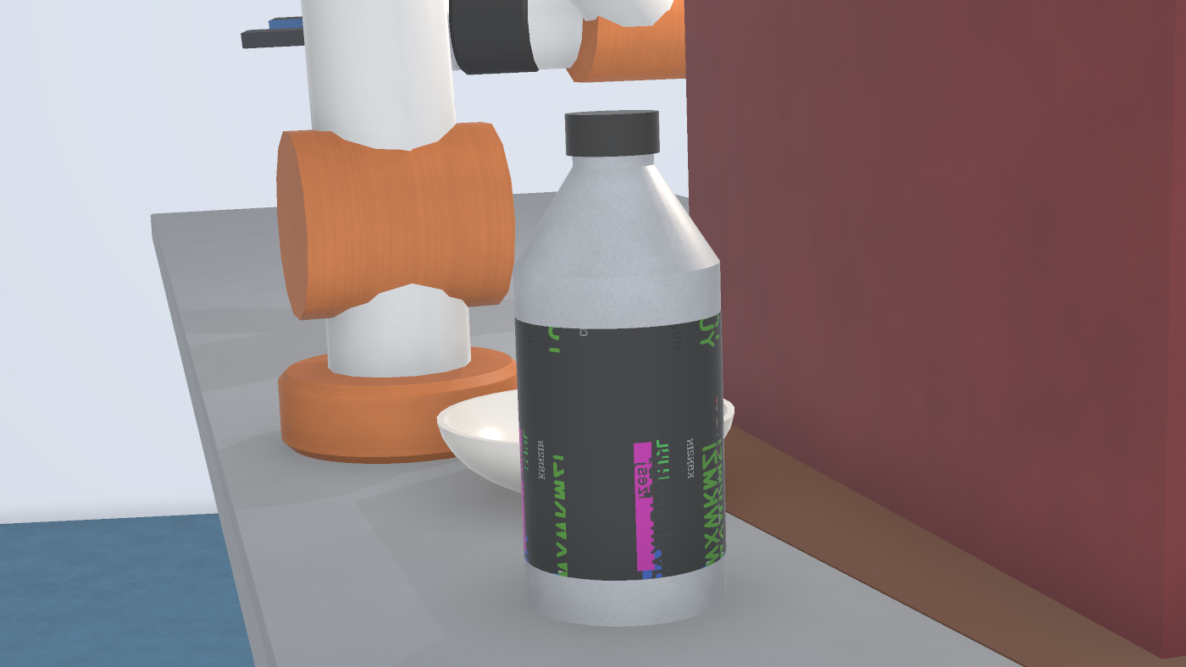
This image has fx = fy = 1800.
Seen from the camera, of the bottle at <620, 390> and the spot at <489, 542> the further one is the spot at <489, 542>.
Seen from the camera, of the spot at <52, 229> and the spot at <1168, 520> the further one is the spot at <52, 229>.
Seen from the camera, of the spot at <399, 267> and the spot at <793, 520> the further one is the spot at <399, 267>.
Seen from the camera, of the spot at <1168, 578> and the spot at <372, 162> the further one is the spot at <372, 162>.
